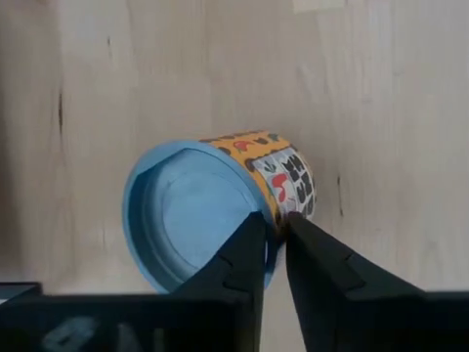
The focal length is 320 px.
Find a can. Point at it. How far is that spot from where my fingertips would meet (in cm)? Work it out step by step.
Where the fingertips would meet: at (279, 228), depth ~ 10.9 cm
Can: at (204, 181), depth ~ 11.6 cm
Ahead = object depth - fingertip depth = 11.6 - 10.9 = 0.7 cm
Right of the fingertips ~ -2.7 cm
Down from the fingertips ~ -1.6 cm
Straight-line distance = sqrt(ahead**2 + right**2 + down**2) = sqrt(0.7**2 + (-2.7)**2 + (-1.6)**2) = 3.2 cm
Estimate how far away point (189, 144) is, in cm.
10.7
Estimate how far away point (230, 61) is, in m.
0.171
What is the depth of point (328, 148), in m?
0.163
